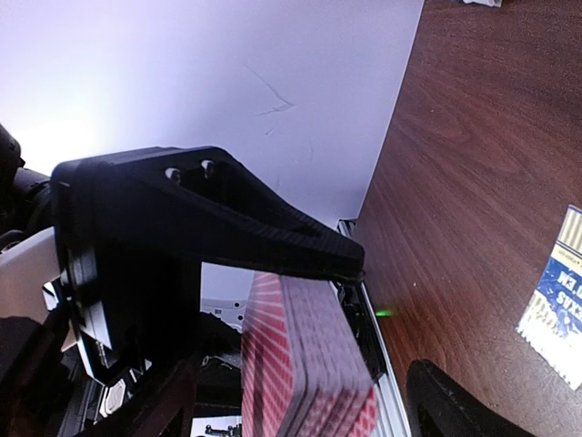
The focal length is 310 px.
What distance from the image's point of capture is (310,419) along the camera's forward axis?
4.9 centimetres

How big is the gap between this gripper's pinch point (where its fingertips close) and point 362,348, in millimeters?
353

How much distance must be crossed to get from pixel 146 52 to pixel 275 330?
19.04 inches

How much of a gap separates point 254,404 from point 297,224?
60 mm

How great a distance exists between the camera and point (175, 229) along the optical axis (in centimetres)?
7.8

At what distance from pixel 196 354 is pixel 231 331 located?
26mm

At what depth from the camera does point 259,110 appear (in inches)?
18.54

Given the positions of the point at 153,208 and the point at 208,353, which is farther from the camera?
the point at 208,353

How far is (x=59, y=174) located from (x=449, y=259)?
307 mm

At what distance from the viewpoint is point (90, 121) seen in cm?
44.4

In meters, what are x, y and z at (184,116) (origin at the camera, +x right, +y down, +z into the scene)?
(-0.182, -0.163, 0.464)

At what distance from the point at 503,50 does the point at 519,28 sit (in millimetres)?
27

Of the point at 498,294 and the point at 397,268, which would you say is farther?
the point at 397,268

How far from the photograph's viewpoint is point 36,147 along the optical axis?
1.492 feet

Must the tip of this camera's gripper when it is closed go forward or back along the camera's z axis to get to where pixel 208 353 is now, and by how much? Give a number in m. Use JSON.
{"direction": "forward", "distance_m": 0.047}

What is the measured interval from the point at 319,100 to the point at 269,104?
0.08m

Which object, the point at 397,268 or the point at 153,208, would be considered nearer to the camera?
the point at 153,208

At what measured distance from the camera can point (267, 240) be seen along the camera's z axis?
0.08 metres

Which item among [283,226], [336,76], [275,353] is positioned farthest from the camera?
[336,76]

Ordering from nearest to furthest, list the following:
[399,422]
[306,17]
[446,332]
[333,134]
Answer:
[446,332] → [399,422] → [306,17] → [333,134]

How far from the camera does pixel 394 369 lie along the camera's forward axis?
0.34m

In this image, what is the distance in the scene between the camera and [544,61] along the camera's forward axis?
162 mm

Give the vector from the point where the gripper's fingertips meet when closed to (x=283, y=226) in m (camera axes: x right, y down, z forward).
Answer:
(-0.006, -0.051, 0.015)

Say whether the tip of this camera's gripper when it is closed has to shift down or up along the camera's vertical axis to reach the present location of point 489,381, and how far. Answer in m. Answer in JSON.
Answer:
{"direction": "down", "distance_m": 0.080}

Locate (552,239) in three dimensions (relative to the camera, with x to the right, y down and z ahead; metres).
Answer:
(0.176, 0.016, 0.160)

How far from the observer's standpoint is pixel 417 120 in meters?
0.35

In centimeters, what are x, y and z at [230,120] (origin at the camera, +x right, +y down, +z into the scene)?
(-10.5, -15.4, 47.6)
